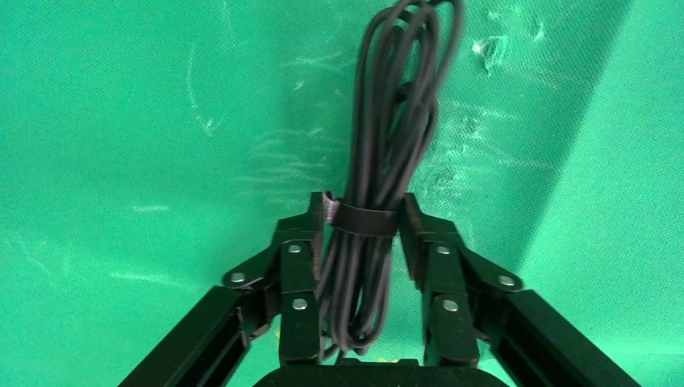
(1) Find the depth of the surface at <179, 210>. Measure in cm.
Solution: 18.2
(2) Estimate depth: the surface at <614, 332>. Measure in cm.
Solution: 19.1
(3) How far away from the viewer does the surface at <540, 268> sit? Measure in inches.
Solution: 7.2
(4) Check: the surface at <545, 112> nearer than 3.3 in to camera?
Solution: no
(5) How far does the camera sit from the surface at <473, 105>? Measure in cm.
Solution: 16.2
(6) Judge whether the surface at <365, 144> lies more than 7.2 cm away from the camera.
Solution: yes
